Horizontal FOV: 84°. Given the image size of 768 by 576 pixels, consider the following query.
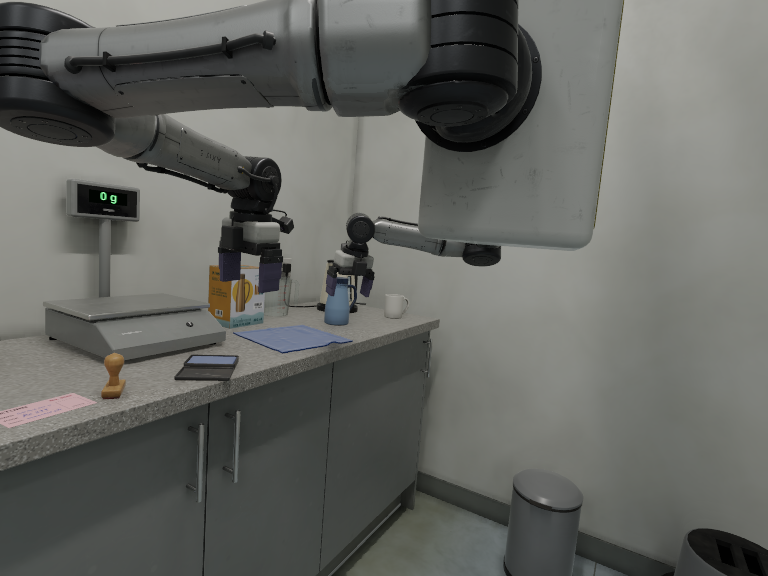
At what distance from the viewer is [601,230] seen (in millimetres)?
1684

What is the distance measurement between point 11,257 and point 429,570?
1693 mm

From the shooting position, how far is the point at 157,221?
4.549ft

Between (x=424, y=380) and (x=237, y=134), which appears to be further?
(x=424, y=380)

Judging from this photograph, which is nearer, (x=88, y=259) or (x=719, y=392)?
(x=88, y=259)

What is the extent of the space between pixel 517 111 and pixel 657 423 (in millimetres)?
1658

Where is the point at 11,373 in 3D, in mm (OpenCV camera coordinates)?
(-747, 171, 862)

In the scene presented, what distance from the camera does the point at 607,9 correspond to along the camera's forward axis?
15.17 inches

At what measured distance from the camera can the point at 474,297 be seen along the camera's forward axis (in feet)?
6.442

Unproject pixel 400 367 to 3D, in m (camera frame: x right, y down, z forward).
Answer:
(0.066, 0.316, 1.710)

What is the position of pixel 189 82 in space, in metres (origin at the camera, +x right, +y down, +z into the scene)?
(-0.162, -0.171, 0.358)

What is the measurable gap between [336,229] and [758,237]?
1.682m

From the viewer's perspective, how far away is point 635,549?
1.682 meters

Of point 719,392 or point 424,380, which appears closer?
point 719,392

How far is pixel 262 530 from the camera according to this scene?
1.135 metres

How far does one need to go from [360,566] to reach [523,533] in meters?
0.622

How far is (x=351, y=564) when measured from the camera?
5.370ft

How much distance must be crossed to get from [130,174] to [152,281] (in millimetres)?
337

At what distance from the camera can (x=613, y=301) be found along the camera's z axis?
5.496 feet

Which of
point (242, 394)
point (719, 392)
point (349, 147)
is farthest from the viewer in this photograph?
point (349, 147)

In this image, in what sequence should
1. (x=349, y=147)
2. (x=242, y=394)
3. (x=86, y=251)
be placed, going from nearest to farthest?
1. (x=242, y=394)
2. (x=86, y=251)
3. (x=349, y=147)

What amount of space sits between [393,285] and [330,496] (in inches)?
42.07

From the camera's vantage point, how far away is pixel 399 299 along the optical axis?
5.885 feet
